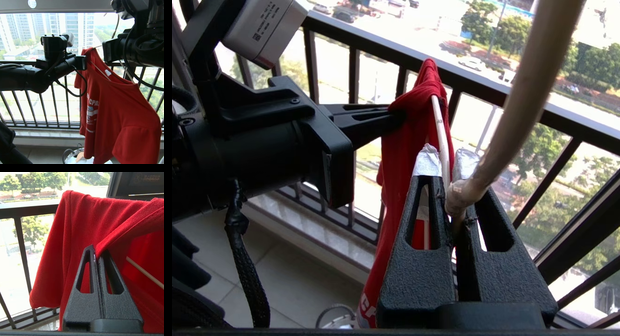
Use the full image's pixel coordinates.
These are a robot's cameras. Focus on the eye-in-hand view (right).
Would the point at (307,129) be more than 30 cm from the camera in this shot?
no
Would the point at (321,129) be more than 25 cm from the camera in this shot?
no
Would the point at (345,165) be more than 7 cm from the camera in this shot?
yes
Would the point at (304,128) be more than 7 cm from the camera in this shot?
yes
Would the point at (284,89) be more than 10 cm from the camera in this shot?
yes
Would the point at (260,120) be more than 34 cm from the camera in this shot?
no
